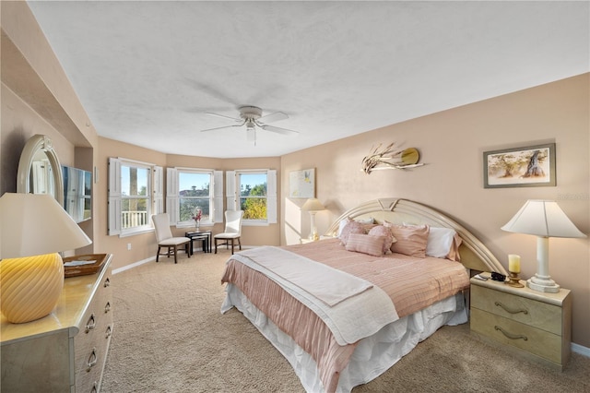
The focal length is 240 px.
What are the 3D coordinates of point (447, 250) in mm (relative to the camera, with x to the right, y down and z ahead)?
(1764, 624, 2809)

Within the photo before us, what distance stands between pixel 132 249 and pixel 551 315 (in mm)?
6100

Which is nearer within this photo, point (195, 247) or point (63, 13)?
point (63, 13)

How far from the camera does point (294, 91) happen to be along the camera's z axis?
2496 millimetres

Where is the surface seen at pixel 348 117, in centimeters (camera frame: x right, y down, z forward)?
(73, -109, 335)

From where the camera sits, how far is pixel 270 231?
20.8ft

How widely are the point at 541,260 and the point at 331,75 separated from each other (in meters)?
2.50

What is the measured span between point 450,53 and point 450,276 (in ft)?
6.72

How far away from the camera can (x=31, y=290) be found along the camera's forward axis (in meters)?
1.14

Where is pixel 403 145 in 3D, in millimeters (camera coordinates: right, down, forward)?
(1591, -751, 3566)

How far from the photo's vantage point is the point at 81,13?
1.42 meters

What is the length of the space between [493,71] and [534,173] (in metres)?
1.12

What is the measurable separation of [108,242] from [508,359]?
5.77 metres

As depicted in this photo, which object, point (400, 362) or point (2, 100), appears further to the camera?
point (400, 362)

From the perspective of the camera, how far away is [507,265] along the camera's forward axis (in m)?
2.58

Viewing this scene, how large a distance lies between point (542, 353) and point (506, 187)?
1531 millimetres

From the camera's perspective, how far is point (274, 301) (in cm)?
225

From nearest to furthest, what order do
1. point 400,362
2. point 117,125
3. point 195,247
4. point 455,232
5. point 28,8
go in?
1. point 28,8
2. point 400,362
3. point 455,232
4. point 117,125
5. point 195,247

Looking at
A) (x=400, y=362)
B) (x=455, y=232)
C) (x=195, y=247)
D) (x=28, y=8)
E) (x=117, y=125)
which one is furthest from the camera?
(x=195, y=247)

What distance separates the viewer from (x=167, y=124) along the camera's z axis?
3.52 m

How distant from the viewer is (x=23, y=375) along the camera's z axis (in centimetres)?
104

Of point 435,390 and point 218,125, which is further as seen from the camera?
point 218,125

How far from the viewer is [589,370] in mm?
1965
